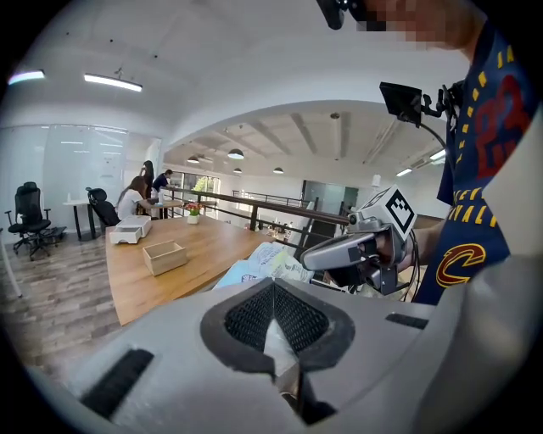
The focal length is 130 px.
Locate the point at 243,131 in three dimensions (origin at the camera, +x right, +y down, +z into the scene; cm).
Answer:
(-114.6, -344.5, 458.9)

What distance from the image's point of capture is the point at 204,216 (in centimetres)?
134.9

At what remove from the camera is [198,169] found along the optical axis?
6.219 metres

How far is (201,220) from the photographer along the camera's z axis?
119.1 centimetres

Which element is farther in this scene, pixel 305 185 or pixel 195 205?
pixel 305 185

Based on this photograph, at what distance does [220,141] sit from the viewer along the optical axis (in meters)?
5.319

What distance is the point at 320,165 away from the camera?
5982mm

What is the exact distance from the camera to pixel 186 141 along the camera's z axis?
255.3 cm

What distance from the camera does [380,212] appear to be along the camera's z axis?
0.482 ft

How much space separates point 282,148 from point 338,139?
275.7cm

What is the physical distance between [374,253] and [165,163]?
7.260 meters

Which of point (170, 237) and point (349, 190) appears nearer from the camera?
point (170, 237)

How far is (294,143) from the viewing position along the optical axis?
18.084 feet

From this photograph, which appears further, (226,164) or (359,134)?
(226,164)

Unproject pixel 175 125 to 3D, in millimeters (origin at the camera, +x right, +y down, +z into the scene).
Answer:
(-2657, -2534, 2588)

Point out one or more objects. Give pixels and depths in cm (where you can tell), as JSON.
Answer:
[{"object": "packet", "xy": [259, 264]}, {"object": "box", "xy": [165, 257], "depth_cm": 41.1}]

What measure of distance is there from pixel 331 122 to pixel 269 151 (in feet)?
12.372

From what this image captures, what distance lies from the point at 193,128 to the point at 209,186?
527.9 cm
